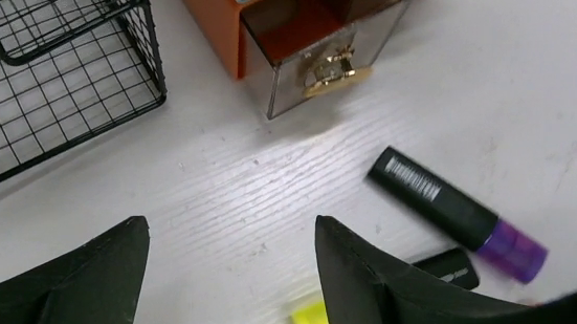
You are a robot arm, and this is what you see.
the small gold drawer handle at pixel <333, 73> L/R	right
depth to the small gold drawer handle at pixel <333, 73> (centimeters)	22.1
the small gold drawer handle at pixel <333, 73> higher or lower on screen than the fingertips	higher
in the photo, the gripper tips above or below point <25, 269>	above
